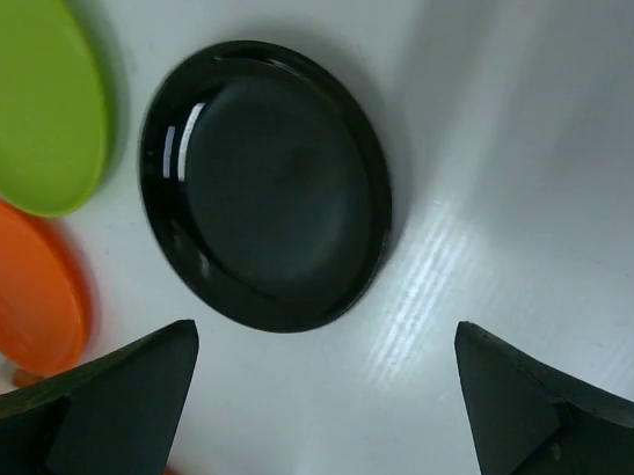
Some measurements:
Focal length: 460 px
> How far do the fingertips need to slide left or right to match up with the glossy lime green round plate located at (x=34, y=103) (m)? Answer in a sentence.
In the left-right direction, the glossy lime green round plate located at (x=34, y=103) is displaced from the claw by 0.190 meters to the left.
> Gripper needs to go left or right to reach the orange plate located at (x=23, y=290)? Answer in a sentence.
The lateral correction needed for the orange plate located at (x=23, y=290) is to the left.
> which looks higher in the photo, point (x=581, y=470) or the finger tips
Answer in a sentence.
In the photo, the finger tips appear higher than point (x=581, y=470).
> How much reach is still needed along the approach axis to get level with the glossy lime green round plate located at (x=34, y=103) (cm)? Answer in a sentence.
Moving straight along its axis, the tool tip reaches the level of the glossy lime green round plate located at (x=34, y=103) after 18.3 centimeters.
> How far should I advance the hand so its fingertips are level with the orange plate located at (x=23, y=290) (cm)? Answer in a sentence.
Only counting the approach direction, the orange plate located at (x=23, y=290) is forward of the fingertip plane by 14.2 centimeters.
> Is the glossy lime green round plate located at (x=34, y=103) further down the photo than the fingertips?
No.
